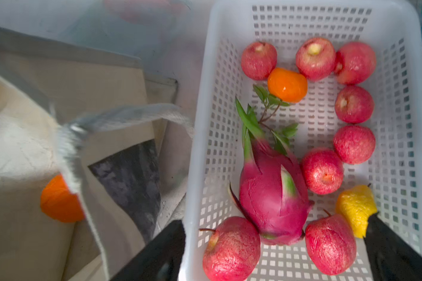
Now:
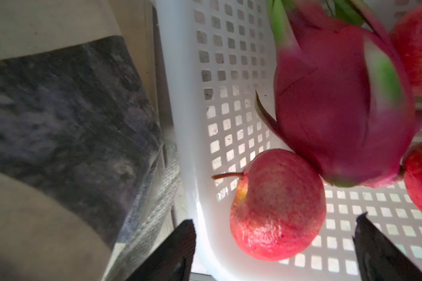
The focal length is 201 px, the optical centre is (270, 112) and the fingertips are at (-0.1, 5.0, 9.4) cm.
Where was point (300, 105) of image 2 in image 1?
[252, 193]
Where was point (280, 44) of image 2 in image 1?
[246, 159]
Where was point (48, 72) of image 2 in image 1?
[124, 159]
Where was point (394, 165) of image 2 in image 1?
[297, 231]
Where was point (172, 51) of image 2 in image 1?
[195, 158]
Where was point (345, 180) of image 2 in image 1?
[271, 237]
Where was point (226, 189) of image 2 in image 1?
[202, 240]
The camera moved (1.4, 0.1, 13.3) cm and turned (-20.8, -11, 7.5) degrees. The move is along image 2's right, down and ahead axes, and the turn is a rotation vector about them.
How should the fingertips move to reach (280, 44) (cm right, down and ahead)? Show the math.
In image 1: (246, 159)
Lens distortion: small, but non-square pixels can throw off triangulation
Depth by eye ~ 12.7 cm
Right of the camera ~ 0.6 cm
Down from the camera ~ -4.0 cm
Offset = (right, down, depth) - fingertips = (0.6, -4.0, 12.7) - (-0.1, 5.0, 9.4) = (0.7, -9.0, 3.3) cm
Would closing now pinch that exact spot? no
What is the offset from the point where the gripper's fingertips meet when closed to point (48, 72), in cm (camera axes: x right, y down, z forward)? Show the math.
In image 1: (124, 159)
Lens distortion: small
With the camera's turn undone = (124, 159) rotated by (20.8, 11, -7.5) degrees = (181, 98)
Disparity in x = 181 - 48 = 133 px
Pixels from centre = 181 - 270 = -89 px
Depth = (focal length * move right - pixels from centre * move ahead) / disparity = (201 * 1.4 - (-89) * 13.3) / 133 = (281.4 - (-1183.7)) / 133 = 1465.1 / 133 = 11.0 cm
Right of the camera = (x - centre x) * depth / focal length = (48 - 270) * 11.0 / 201 = -12.1 cm
Down from the camera = (y - centre y) * depth / focal length = (72 - 112) * 11.0 / 201 = -2.2 cm
Offset = (right, down, depth) - fingertips = (-12.1, -2.2, 11.0) - (-0.1, 5.0, 9.4) = (-12.0, -7.2, 1.6) cm
Would closing now pinch that exact spot? no
